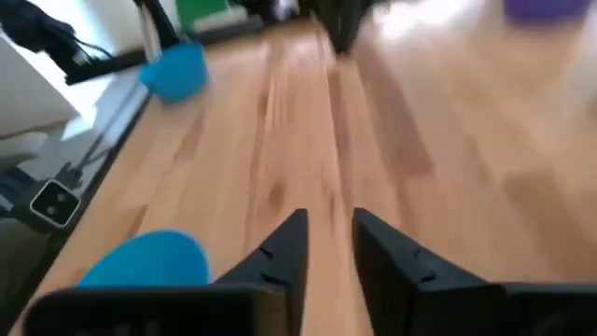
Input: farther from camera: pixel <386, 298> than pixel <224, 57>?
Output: No.
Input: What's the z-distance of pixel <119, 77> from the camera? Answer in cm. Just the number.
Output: 66.2
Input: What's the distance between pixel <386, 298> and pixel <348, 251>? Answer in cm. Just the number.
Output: 17.5
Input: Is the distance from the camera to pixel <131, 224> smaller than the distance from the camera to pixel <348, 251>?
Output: No.
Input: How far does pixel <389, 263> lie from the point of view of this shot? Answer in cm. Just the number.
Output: 6.8
